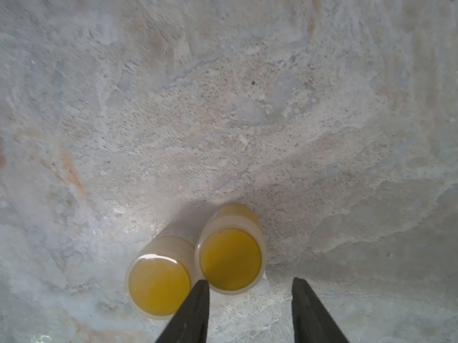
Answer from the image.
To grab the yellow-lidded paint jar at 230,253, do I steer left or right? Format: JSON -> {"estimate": "left"}
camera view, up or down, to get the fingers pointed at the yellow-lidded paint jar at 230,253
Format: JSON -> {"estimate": "up"}
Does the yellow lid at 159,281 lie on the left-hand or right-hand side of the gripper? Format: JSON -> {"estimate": "left"}
